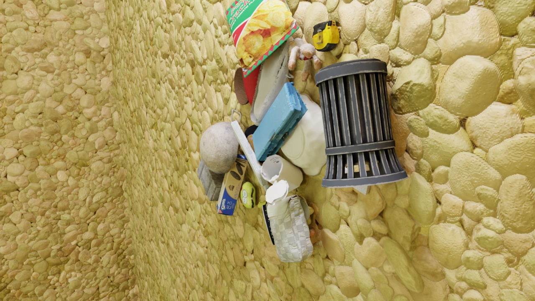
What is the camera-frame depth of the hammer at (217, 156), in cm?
135.3
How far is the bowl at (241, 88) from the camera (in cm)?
119.7
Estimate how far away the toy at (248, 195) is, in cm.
130.4
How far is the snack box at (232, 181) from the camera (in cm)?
130.0
